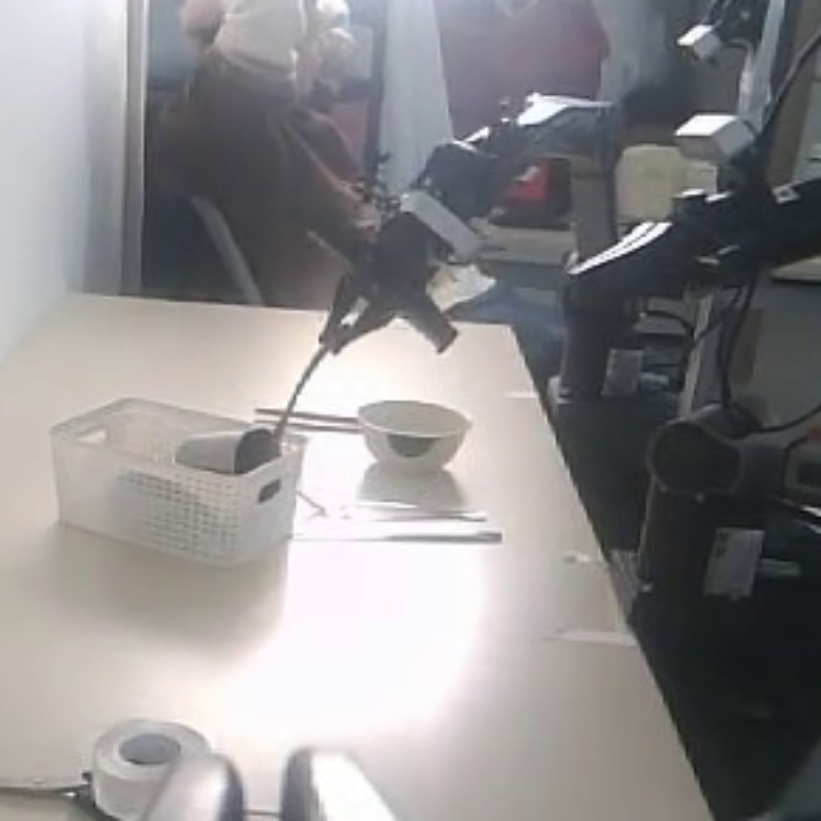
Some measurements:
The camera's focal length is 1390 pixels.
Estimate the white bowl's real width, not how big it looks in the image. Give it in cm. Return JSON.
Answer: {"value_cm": 9.4}
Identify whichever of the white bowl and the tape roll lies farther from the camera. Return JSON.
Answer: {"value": "white bowl"}
